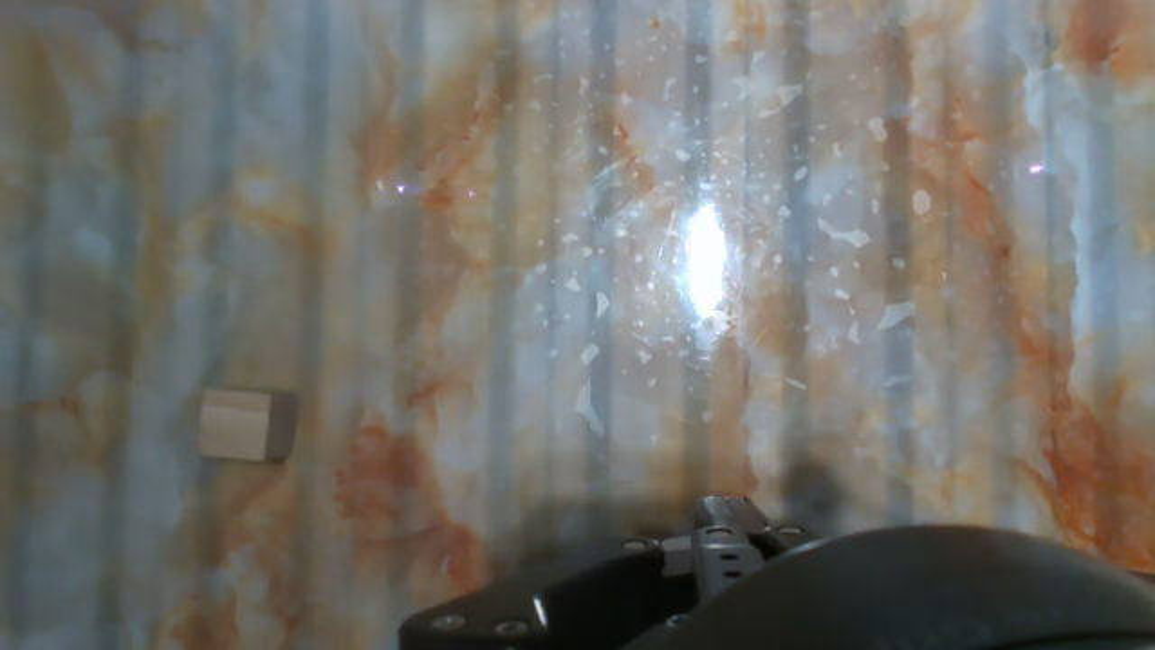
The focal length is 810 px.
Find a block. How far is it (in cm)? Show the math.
Location: (246, 416)
Edge pixels: (245, 459), (250, 390)
Span in the image = √((250 − 245)² + (459 − 390)²) = 69 px
Real span ≈ 2.9 cm
Distance = focal length × real span ÷ span in the image = 810 × 2.9 ÷ 69 = 34.0 cm
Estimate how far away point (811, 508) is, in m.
0.369
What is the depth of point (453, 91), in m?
0.387
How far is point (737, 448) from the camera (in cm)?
37.2
